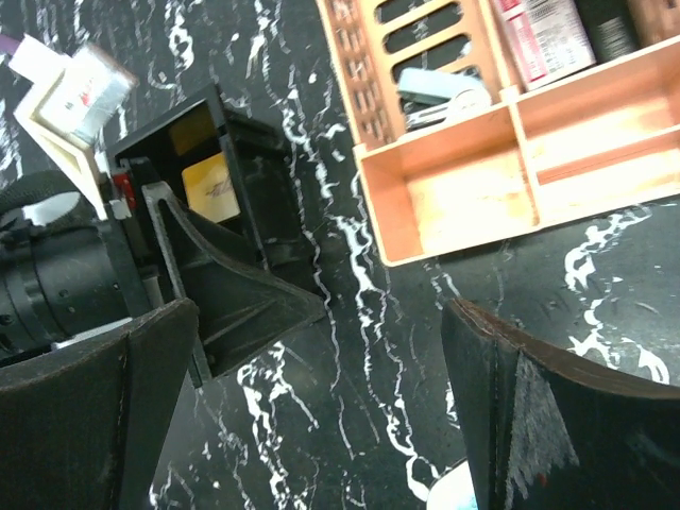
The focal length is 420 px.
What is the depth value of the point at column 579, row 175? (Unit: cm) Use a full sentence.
The point at column 579, row 175 has a depth from the camera of 26.2 centimeters.
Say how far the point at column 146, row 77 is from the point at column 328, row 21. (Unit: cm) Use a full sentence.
The distance of the point at column 146, row 77 from the point at column 328, row 21 is about 26.1 centimeters.
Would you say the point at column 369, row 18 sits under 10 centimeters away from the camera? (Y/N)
N
